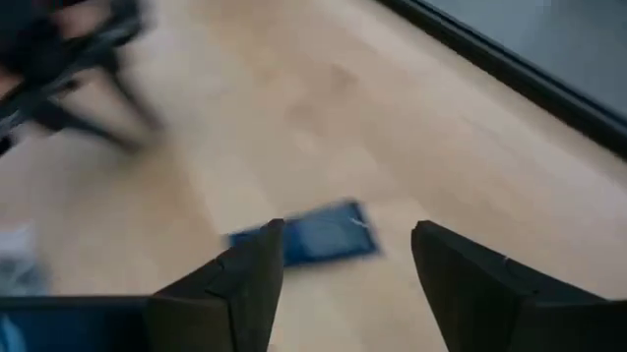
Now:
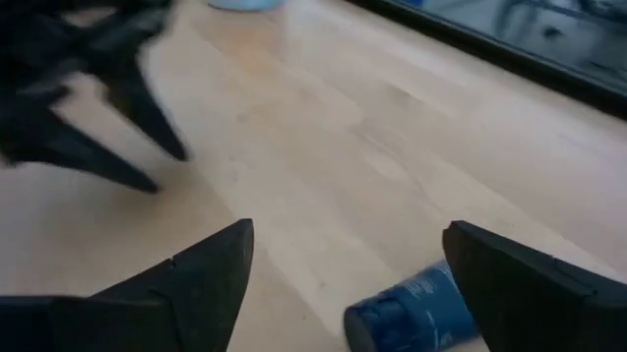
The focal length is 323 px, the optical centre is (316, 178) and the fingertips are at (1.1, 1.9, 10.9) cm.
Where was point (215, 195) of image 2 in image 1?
[178, 156]
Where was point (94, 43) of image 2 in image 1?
[86, 51]
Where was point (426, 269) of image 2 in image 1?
[304, 212]
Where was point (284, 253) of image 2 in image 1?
[215, 199]
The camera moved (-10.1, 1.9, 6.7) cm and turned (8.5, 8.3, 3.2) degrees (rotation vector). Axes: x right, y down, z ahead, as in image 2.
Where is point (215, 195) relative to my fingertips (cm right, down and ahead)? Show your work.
Same point in image 1: (178, 156)
Lens distortion: small
With the camera's turn undone = (178, 156) rotated by (-8.5, -8.3, -3.2) degrees = (118, 214)
Disparity in x = 118 − 215 = -97 px
Pixels from centre = 118 − 316 = -198 px
Depth = (focal length × move right − pixels from centre × move ahead) ÷ disparity = (323 × (-10.1) − (-198) × 6.7) ÷ (-97) = (-3262.3 − (-1326.6)) ÷ (-97) = -1935.7 ÷ (-97) = 20.0 cm
Right of the camera = (x − centre x) × depth ÷ focal length = (215 − 316) × 20.0 ÷ 323 = -6.3 cm
Down from the camera = (y − centre y) × depth ÷ focal length = (195 − 178) × 20.0 ÷ 323 = 1.1 cm
Offset = (right, down, depth) − fingertips = (-6.3, 1.1, 20.0) − (1.1, 1.9, 10.9) = (-7.4, -0.8, 9.1) cm
Between the fingers? no
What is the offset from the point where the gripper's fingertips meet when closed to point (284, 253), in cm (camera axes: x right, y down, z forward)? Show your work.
Same point in image 1: (215, 199)
Lens distortion: small
With the camera's turn undone = (215, 199) rotated by (-8.5, -8.3, -3.2) degrees = (161, 258)
Disparity in x = 161 − 284 = -123 px
Pixels from centre = 161 − 316 = -155 px
Depth = (focal length × move right − pixels from centre × move ahead) ÷ disparity = (323 × (-10.1) − (-155) × 6.7) ÷ (-123) = (-3262.3 − (-1038.5)) ÷ (-123) = -2223.8 ÷ (-123) = 18.1 cm
Right of the camera = (x − centre x) × depth ÷ focal length = (284 − 316) × 18.1 ÷ 323 = -1.8 cm
Down from the camera = (y − centre y) × depth ÷ focal length = (253 − 178) × 18.1 ÷ 323 = 4.2 cm
Offset = (right, down, depth) − fingertips = (-1.8, 4.2, 18.1) − (1.1, 1.9, 10.9) = (-2.9, 2.3, 7.2) cm
Between the fingers? no
